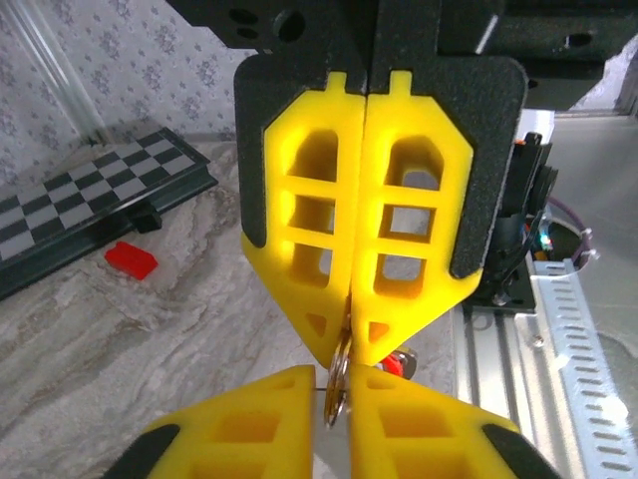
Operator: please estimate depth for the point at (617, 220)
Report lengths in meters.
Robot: 0.458 meters
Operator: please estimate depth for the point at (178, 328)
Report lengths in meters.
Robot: 0.430 meters
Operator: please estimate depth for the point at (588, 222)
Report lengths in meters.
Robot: 0.461 meters
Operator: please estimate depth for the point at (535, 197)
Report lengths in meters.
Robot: 0.348 meters
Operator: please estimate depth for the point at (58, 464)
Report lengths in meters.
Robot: 0.341 meters
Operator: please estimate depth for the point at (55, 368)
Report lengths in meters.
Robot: 0.413 meters
